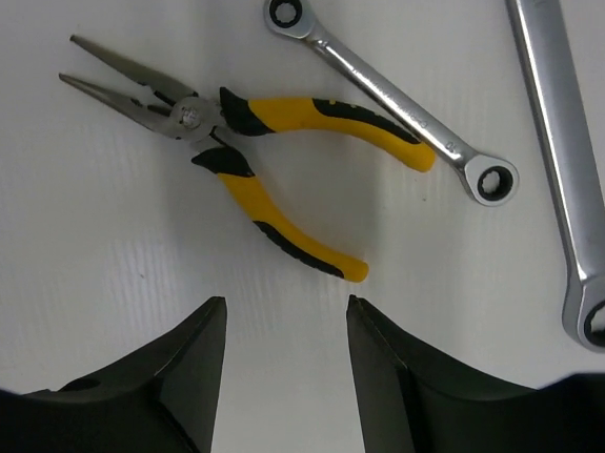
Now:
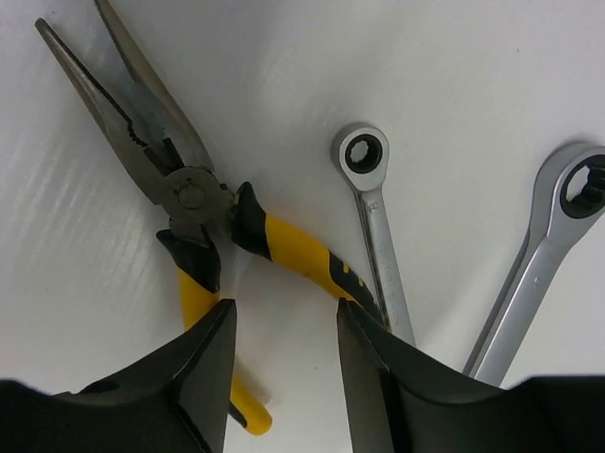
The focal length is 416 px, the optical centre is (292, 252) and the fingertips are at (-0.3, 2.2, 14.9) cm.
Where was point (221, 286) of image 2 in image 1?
[253, 169]
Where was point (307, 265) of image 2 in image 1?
[300, 118]
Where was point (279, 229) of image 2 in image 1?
[263, 106]
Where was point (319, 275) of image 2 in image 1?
[313, 120]
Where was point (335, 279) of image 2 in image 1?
[327, 113]
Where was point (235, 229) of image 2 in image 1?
[233, 124]
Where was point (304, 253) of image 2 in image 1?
[293, 112]
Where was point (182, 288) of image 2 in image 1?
[228, 186]
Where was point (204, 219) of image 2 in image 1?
[209, 128]
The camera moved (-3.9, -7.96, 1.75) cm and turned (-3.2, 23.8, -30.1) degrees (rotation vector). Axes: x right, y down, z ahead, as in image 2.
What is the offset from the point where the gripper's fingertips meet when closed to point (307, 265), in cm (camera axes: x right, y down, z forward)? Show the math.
Match in image 1: (300, 118)
Lens distortion: small
Without the rotation = (300, 118) rotated by (3.2, -23.8, 30.1) degrees = (206, 63)
Disparity in y = 63 - 265 = -202 px
Pixels from centre = 63 - 252 = -189 px
Depth = (focal length * move down - pixels from centre * move ahead) / disparity = (416 * (-7.96) - (-189) * 1.75) / (-202) = (-3311.36 - (-330.75)) / (-202) = -2980.61 / (-202) = 14.8 cm
Right of the camera = (x - centre x) * depth / focal length = (307 - 292) * 14.8 / 416 = 0.5 cm
Down from the camera = (y - centre y) * depth / focal length = (265 - 252) * 14.8 / 416 = 0.5 cm
Offset = (right, down, depth) - fingertips = (0.5, 0.5, 14.8) - (-0.3, 2.2, 14.9) = (0.8, -1.7, -0.1) cm
Between the fingers? maybe
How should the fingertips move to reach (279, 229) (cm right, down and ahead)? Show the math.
Match in image 1: (263, 106)
Lens distortion: small
Without the rotation = (263, 106) rotated by (3.2, -23.8, 30.1) degrees = (177, 25)
Disparity in y = 25 - 229 = -204 px
Pixels from centre = 25 - 252 = -227 px
Depth = (focal length * move down - pixels from centre * move ahead) / disparity = (416 * (-7.96) - (-227) * 1.75) / (-204) = (-3311.36 - (-397.25)) / (-204) = -2914.11 / (-204) = 14.3 cm
Right of the camera = (x - centre x) * depth / focal length = (279 - 292) * 14.3 / 416 = -0.4 cm
Down from the camera = (y - centre y) * depth / focal length = (229 - 252) * 14.3 / 416 = -0.8 cm
Offset = (right, down, depth) - fingertips = (-0.4, -0.8, 14.3) - (-0.3, 2.2, 14.9) = (-0.1, -3.0, -0.6) cm
Between the fingers? no
